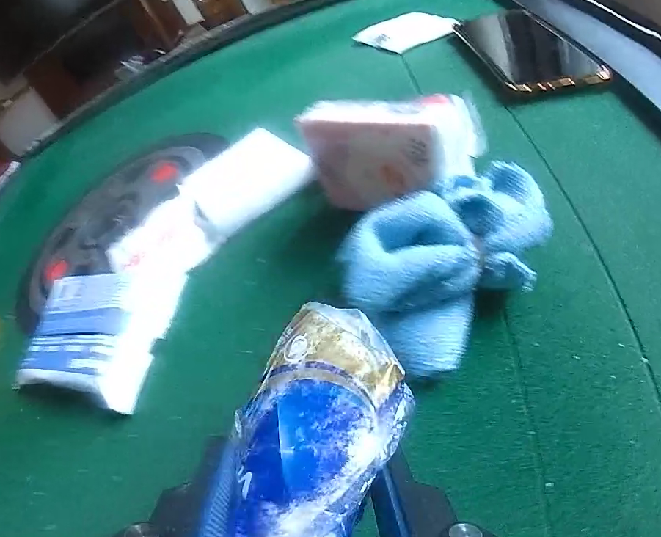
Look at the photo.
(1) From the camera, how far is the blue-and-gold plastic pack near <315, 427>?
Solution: approximately 93 mm
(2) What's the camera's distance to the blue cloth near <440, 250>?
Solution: approximately 149 mm
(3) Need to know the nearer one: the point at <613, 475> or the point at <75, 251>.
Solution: the point at <613, 475>
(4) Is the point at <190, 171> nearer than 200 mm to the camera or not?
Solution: no
